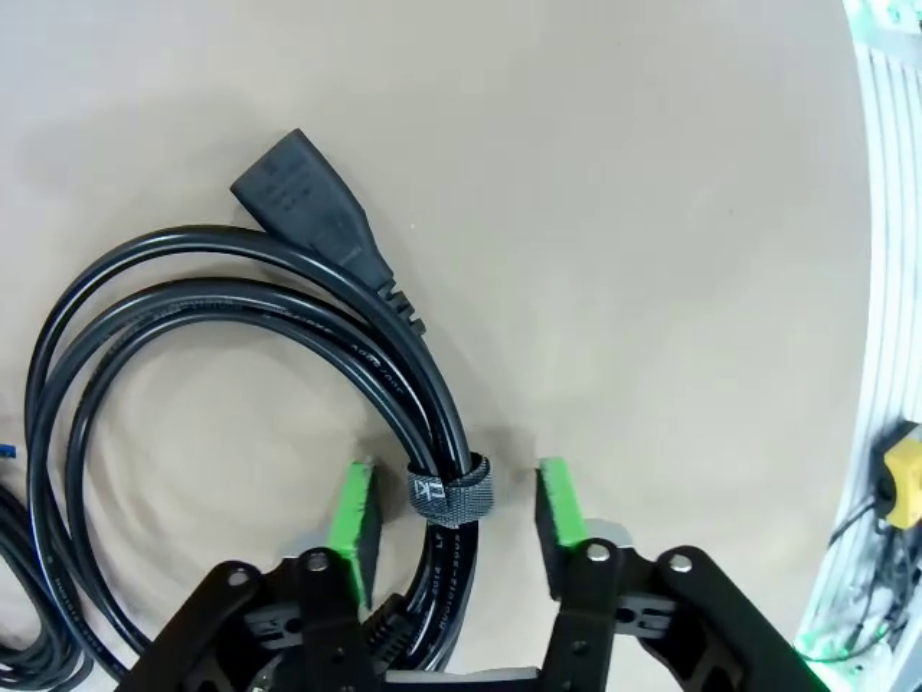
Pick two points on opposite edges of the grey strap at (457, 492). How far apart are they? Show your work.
Physical size: about 2.2 cm
Endpoints: (413, 505), (493, 482)
Apparent size = sqrt((493 - 413)^2 + (505 - 482)^2) = 83 px
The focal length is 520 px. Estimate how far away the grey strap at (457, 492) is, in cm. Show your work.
Distance = focal length * physical size / apparent size = 520 * 2.2 / 83 = 13.8 cm
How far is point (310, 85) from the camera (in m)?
0.124
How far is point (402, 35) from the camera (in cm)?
12.5
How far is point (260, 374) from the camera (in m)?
0.141
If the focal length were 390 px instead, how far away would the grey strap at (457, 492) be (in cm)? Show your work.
Distance = focal length * physical size / apparent size = 390 * 2.2 / 83 = 10.3 cm
